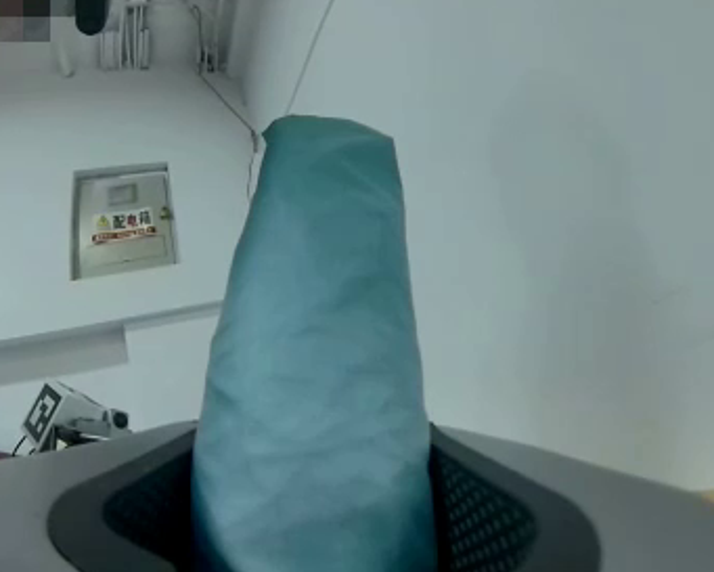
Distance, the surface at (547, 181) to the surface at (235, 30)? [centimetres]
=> ~188.3cm
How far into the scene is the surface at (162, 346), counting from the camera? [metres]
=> ~1.104m
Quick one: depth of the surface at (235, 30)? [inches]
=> ~55.6in
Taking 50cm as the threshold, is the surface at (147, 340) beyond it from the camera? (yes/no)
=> yes
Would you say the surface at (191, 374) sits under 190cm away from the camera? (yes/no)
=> yes
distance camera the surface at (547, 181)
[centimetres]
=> ~45.7cm
